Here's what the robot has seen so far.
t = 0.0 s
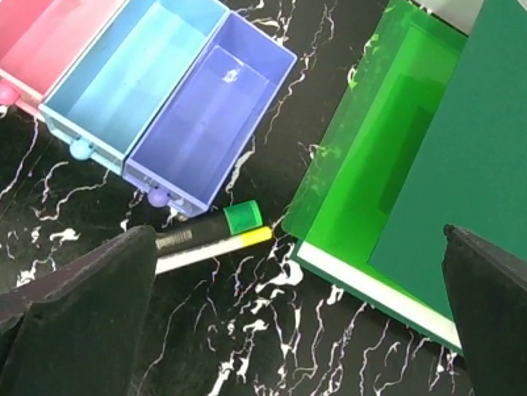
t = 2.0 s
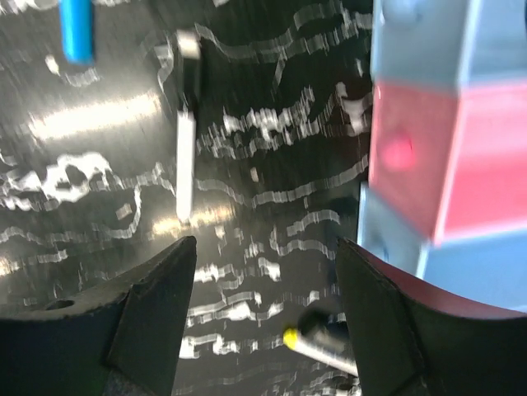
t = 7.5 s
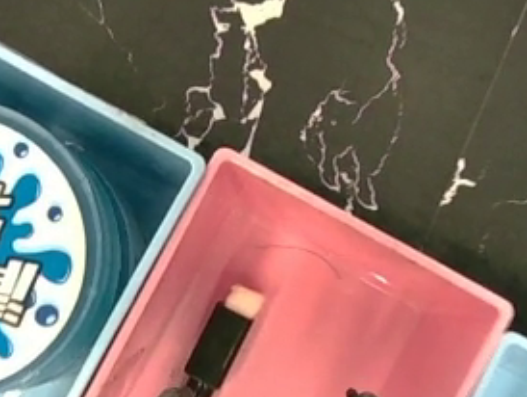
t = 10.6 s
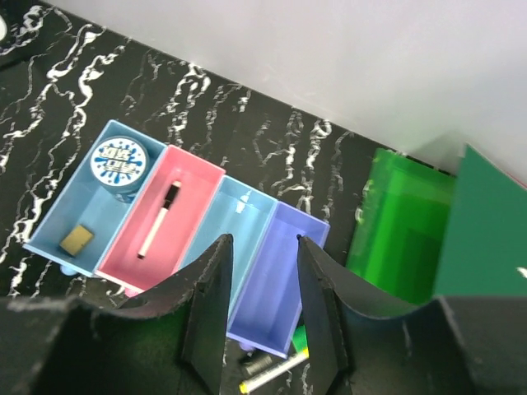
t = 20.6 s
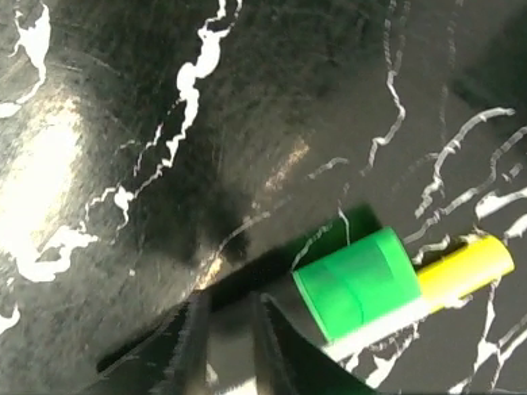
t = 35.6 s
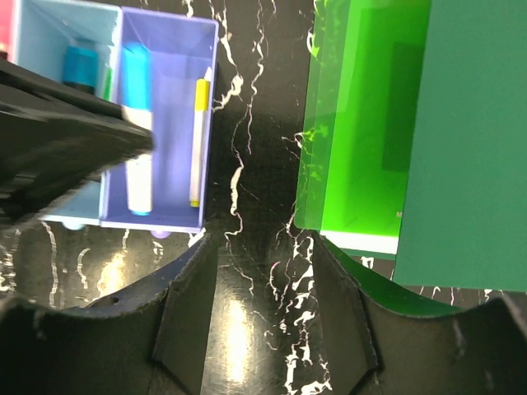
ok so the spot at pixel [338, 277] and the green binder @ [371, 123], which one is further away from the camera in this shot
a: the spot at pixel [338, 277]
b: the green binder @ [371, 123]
b: the green binder @ [371, 123]
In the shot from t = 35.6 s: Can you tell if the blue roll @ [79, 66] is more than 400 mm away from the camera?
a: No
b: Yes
a: No
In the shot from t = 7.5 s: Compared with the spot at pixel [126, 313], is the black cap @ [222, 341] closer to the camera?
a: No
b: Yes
a: No
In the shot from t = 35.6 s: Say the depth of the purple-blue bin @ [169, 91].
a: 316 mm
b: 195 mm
a: 316 mm
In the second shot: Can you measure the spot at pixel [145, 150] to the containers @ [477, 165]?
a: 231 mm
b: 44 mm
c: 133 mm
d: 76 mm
a: 231 mm
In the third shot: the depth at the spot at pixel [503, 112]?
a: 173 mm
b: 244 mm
b: 244 mm
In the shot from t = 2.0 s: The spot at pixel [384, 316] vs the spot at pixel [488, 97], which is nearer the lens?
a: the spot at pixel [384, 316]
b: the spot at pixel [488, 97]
a: the spot at pixel [384, 316]
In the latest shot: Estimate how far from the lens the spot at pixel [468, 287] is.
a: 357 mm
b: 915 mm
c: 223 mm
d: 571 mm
c: 223 mm
